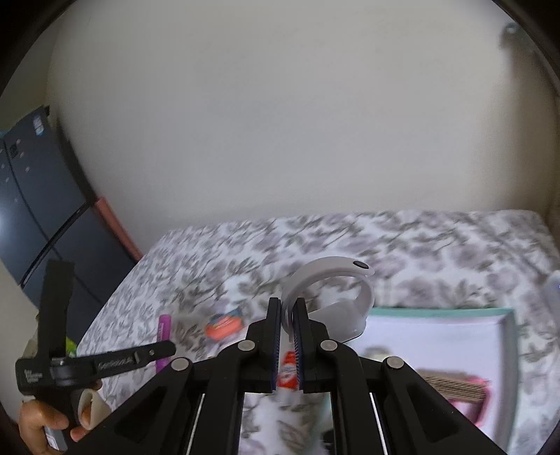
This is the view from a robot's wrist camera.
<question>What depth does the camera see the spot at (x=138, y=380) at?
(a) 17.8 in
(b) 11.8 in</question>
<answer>b</answer>
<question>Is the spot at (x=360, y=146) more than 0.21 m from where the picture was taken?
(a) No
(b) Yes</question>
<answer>b</answer>
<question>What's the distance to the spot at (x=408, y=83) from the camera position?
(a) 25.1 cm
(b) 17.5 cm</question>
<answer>a</answer>
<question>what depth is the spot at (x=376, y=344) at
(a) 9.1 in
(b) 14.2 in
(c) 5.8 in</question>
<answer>a</answer>
